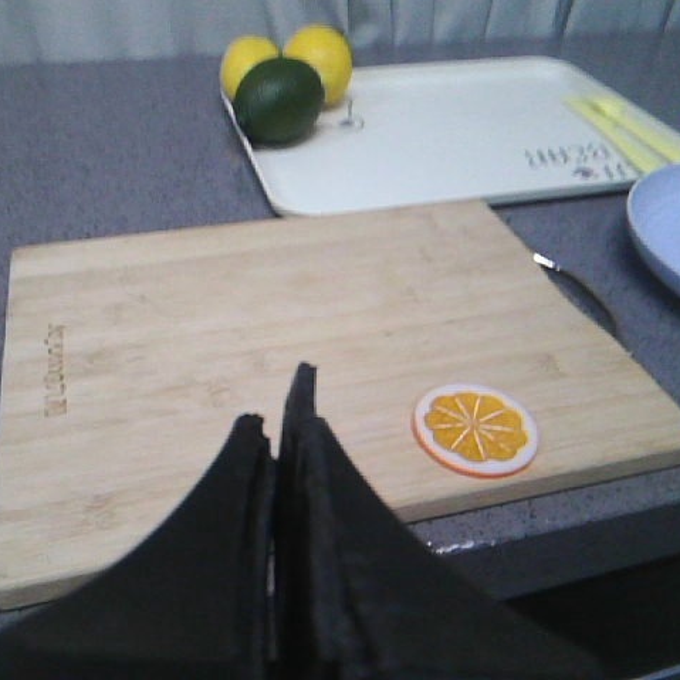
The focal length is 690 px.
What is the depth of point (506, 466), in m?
0.312
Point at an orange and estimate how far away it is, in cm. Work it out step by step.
Location: (472, 428)
Edge pixels: (415, 430), (537, 430)
Apparent size = 537 − 415 = 122 px
Physical size ≈ 5.8 cm
Depth = focal length × physical size ÷ apparent size = 690 × 5.8 ÷ 122 = 32.8 cm
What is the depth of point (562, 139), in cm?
64.2
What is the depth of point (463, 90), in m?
0.735
